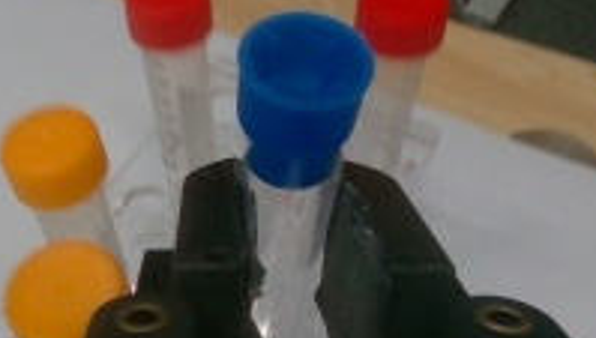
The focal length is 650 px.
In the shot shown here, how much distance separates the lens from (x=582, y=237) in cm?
27.1

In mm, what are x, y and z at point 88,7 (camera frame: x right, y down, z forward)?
(-119, -92, 359)

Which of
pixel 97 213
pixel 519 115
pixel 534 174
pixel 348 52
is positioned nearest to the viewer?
pixel 348 52

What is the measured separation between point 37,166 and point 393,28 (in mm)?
83

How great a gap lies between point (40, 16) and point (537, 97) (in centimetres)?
27.1

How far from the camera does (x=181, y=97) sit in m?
0.168

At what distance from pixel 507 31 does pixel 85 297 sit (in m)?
1.384

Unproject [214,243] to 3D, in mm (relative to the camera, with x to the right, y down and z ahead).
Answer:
(-10, 9, 77)

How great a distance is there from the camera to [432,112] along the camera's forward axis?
1.033 ft

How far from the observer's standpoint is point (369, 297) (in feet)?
0.260

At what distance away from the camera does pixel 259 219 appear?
8.3cm

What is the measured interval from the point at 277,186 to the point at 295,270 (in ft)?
0.062

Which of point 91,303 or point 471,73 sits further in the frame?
point 471,73

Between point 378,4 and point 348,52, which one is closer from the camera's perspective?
point 348,52

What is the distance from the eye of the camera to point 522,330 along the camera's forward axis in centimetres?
7.2

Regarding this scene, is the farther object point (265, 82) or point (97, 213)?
point (97, 213)

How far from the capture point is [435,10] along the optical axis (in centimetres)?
15.1

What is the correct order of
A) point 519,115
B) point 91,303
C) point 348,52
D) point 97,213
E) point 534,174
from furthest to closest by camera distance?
point 519,115 → point 534,174 → point 97,213 → point 91,303 → point 348,52

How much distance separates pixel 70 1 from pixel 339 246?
12.67 inches

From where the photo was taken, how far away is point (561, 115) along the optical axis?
0.344m

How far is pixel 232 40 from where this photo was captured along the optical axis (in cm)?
34.5

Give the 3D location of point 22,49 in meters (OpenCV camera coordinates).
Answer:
(-0.147, -0.064, 0.332)

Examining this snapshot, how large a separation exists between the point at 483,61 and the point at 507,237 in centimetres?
13.3
